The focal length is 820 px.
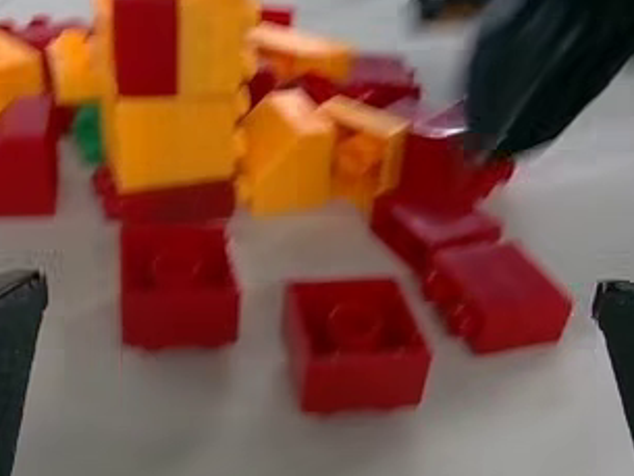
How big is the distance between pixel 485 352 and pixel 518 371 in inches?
0.39

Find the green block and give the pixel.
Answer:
(92, 136)

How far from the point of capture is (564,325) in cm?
23.3

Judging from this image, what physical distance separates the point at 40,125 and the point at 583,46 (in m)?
0.163

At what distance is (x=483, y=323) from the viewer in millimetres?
222

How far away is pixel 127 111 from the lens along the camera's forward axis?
232mm

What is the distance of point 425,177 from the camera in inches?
10.44

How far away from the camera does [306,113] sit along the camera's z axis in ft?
0.896

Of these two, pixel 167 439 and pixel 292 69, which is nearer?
pixel 167 439

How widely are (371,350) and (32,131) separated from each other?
0.421 ft

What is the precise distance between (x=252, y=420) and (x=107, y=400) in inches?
1.45

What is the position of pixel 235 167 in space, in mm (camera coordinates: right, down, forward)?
(-26, -23, 263)

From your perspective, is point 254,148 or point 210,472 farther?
point 254,148

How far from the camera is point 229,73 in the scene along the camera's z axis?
233 mm

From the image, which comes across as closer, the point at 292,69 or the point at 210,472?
the point at 210,472

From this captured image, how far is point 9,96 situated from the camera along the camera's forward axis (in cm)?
28.0

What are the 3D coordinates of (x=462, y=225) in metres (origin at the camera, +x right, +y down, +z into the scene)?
(0.044, -0.004, 0.256)

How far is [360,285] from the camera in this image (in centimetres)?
21.8
